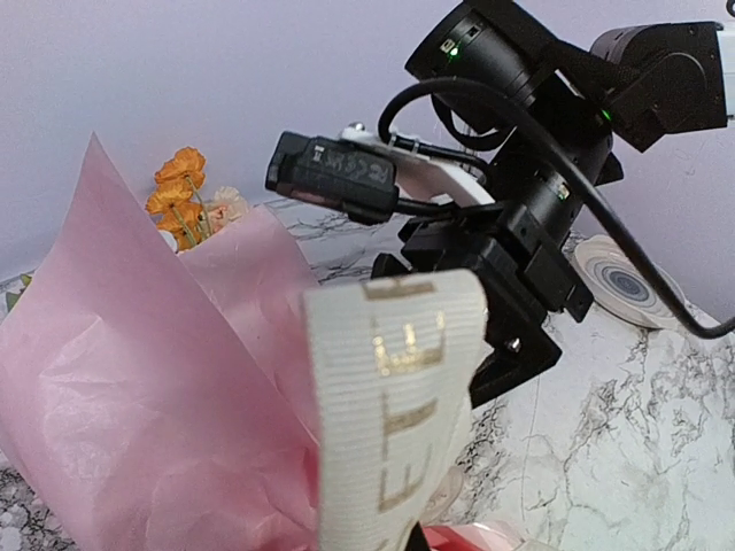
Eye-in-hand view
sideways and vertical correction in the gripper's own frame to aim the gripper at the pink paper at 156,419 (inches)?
4.3 in to the left, then 1.6 in down
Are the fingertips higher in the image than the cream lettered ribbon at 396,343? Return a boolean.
false
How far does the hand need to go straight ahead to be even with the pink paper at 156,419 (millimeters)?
57 mm
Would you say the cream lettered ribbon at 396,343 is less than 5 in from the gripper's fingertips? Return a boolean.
true
